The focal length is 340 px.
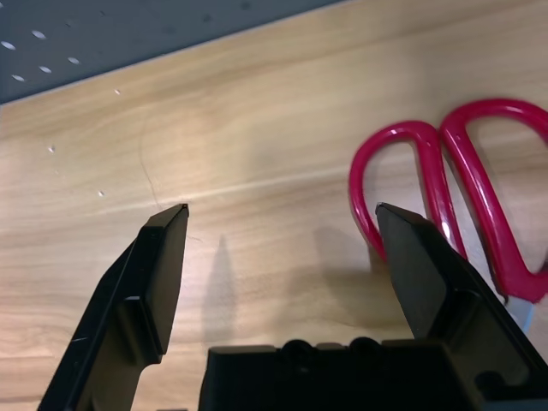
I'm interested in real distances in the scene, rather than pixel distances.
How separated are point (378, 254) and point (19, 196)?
0.238m

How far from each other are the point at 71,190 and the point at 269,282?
148 mm

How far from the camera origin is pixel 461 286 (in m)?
0.081

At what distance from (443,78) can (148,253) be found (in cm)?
14.1

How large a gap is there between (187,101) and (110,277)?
141 millimetres

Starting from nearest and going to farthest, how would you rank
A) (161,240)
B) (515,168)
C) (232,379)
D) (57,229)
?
1. (232,379)
2. (161,240)
3. (515,168)
4. (57,229)

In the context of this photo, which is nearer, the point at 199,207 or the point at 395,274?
the point at 395,274

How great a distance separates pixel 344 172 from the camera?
15.7 centimetres

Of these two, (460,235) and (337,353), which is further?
(460,235)

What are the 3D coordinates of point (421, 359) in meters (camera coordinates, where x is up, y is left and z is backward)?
(-0.028, -0.027, -0.062)

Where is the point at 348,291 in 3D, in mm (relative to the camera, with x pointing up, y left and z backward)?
(-36, -32, -147)

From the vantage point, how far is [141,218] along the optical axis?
0.193m

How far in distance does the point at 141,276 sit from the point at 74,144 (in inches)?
7.21

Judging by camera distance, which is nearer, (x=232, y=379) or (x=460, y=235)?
(x=232, y=379)

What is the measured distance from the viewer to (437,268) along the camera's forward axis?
88mm

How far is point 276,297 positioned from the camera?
15.7 cm

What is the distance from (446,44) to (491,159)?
56 mm

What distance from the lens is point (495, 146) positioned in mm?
139

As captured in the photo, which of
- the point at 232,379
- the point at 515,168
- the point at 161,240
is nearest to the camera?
the point at 232,379

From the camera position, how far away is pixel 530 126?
136 mm

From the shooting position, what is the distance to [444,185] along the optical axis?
13.7 centimetres

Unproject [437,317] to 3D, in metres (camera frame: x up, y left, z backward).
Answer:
(-0.028, -0.042, -0.087)

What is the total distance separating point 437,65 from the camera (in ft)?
0.493
